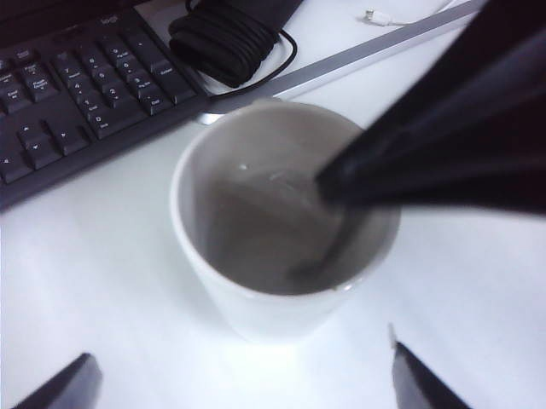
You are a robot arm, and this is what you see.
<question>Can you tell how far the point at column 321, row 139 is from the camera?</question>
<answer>The point at column 321, row 139 appears at a camera distance of 16.1 cm.</answer>
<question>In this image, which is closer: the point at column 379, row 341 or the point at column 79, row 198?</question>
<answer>Of the point at column 379, row 341 and the point at column 79, row 198, nearest the camera position is the point at column 379, row 341.</answer>
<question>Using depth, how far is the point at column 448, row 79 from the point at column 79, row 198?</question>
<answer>The point at column 448, row 79 and the point at column 79, row 198 sit about 25.6 cm from each other.</answer>
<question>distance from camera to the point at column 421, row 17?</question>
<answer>The point at column 421, row 17 appears at a camera distance of 38.1 cm.</answer>
